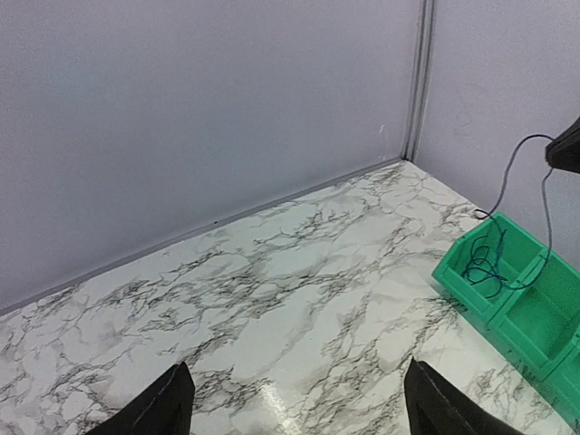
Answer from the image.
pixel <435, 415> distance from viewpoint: 7 cm
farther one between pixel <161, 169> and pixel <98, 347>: pixel <161, 169>
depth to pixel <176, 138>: 47 cm
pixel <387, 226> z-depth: 57 cm
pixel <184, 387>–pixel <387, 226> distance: 53 cm
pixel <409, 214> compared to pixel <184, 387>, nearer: pixel <184, 387>
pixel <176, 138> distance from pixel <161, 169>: 6 cm
